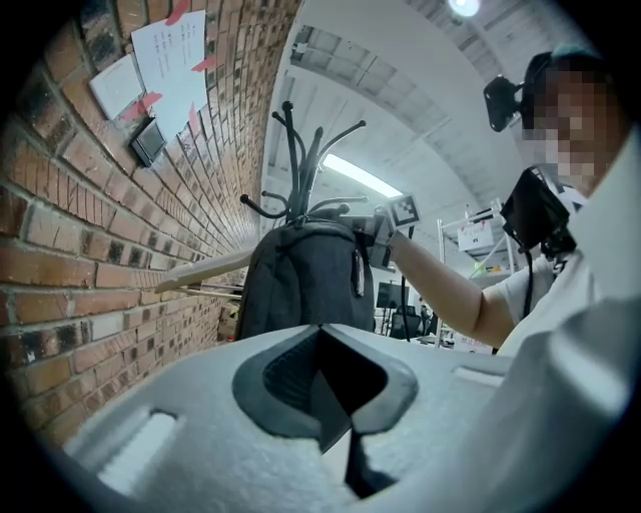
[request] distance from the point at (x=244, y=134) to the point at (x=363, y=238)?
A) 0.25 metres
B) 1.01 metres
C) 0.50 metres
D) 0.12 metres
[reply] B
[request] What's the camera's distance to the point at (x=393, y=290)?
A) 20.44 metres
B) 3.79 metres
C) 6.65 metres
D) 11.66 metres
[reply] B
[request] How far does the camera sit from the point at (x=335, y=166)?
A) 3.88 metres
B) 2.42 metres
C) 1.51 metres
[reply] C
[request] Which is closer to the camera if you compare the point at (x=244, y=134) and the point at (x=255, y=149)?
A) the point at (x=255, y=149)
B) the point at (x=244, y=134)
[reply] B
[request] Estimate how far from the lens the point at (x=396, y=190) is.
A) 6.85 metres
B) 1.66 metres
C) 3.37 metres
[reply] B
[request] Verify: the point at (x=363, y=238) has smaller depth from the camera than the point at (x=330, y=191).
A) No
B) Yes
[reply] B
